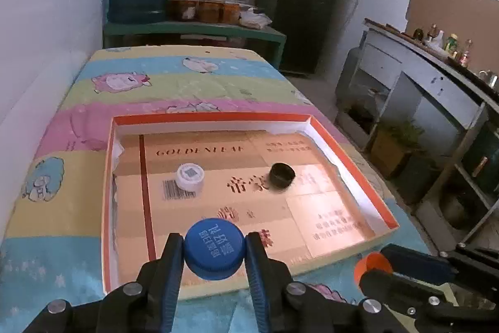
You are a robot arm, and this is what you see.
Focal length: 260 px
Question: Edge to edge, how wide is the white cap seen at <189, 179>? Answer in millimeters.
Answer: 28 mm

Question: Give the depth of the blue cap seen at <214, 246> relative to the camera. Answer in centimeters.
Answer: 11.3 cm

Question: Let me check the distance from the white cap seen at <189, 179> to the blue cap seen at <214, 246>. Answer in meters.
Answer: 0.149 m

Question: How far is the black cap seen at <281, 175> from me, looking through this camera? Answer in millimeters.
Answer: 293 mm

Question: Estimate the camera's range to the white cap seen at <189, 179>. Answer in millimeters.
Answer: 257 mm

